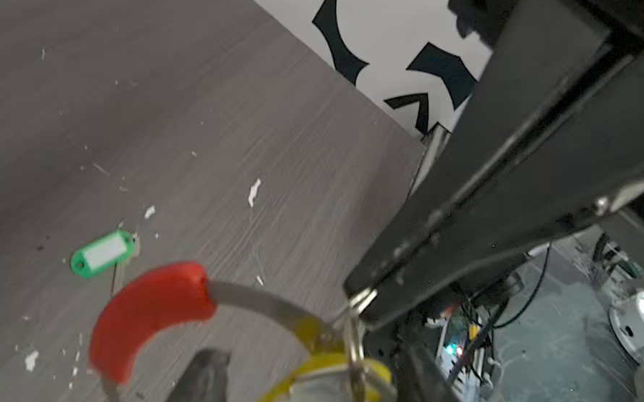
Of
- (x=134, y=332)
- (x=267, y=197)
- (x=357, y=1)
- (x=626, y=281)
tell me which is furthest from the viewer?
(x=626, y=281)

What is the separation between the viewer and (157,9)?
582 millimetres

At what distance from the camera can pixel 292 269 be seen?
489 mm

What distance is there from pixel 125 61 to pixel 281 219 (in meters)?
0.24

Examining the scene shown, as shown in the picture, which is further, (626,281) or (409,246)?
(626,281)

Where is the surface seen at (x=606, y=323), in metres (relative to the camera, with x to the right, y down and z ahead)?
(0.380, 0.144, 0.706)

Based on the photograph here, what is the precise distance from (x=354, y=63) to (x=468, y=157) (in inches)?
27.52

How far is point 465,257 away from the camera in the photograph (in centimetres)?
10.5

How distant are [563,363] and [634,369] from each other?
5.24 inches

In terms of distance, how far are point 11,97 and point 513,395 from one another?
0.56 meters

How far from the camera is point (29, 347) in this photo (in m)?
0.34

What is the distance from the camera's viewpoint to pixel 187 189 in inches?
18.55

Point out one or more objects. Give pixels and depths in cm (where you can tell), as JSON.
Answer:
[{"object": "green-tagged key", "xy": [103, 251], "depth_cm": 39.5}, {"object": "keyring", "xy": [154, 324]}]

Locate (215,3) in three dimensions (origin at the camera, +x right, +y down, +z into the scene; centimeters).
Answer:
(-15.2, -26.4, 65.0)

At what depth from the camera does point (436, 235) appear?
0.352 feet

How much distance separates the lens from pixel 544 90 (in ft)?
0.34

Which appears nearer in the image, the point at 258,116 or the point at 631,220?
the point at 631,220

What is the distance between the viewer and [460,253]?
0.10 metres
